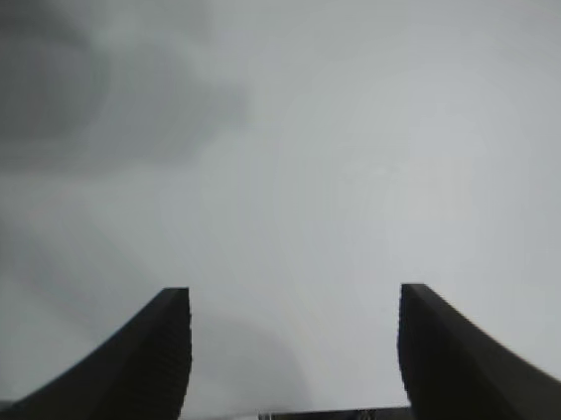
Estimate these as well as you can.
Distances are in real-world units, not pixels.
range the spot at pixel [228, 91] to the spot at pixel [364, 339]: 0.191 meters
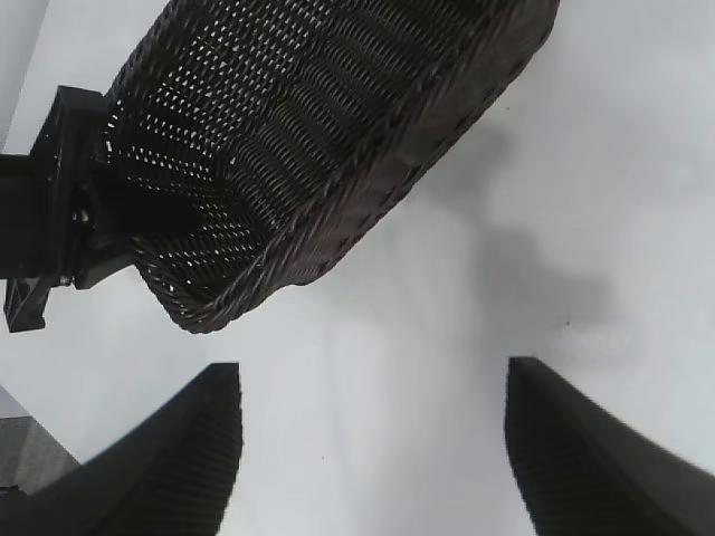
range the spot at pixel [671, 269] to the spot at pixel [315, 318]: 0.217 meters
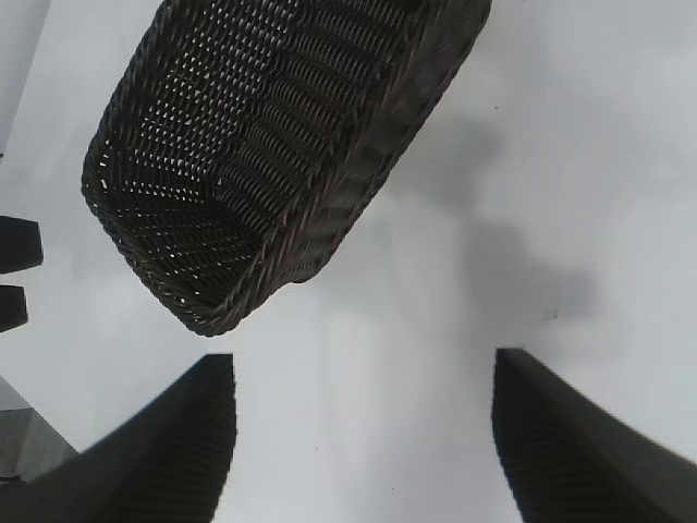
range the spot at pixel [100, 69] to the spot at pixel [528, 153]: 0.465 meters
